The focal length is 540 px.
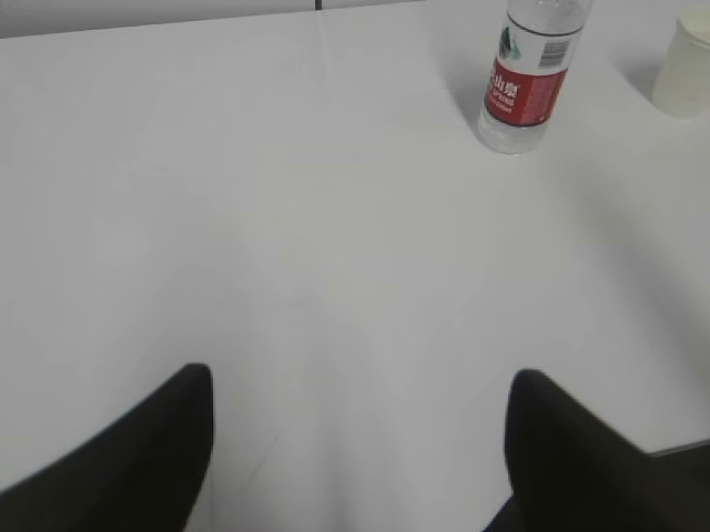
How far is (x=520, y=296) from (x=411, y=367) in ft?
0.338

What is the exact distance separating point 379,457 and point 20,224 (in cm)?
34.6

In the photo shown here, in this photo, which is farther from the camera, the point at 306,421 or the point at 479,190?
the point at 479,190

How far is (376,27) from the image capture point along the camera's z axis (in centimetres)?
64.6

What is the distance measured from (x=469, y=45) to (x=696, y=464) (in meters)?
0.468

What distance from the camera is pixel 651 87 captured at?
0.572m

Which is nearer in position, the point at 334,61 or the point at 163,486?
the point at 163,486

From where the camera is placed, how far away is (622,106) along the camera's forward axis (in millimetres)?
549

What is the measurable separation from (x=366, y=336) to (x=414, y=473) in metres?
0.097

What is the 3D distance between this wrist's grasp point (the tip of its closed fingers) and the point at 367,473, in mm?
231

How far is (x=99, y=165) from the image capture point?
1.631ft

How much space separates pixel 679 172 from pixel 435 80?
0.814 ft

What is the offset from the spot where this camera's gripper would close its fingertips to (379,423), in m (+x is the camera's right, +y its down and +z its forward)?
(0.014, 0.080, 0.226)

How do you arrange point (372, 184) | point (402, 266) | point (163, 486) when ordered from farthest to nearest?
point (372, 184) → point (402, 266) → point (163, 486)

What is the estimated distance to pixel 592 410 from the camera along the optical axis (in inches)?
13.85

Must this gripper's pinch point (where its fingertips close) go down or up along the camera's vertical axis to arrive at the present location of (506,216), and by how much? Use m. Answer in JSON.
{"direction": "up", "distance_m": 0.058}

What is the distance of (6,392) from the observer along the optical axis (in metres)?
0.360

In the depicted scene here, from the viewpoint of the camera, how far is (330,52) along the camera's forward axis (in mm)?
613

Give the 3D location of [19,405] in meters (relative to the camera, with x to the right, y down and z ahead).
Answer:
(-0.216, 0.101, 0.355)

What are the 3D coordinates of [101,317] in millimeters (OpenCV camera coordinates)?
(-183, 50, 396)

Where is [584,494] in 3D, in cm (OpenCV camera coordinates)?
(3.6, 3.8, 8.6)

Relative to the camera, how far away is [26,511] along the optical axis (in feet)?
0.221

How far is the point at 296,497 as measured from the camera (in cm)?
32.0

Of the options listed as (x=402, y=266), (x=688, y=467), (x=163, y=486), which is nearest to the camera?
(x=163, y=486)

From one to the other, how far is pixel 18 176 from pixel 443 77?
42.0 centimetres

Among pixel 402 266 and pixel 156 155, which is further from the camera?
pixel 156 155

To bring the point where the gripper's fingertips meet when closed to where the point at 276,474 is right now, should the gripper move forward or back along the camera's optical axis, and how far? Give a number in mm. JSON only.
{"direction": "forward", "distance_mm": 207}
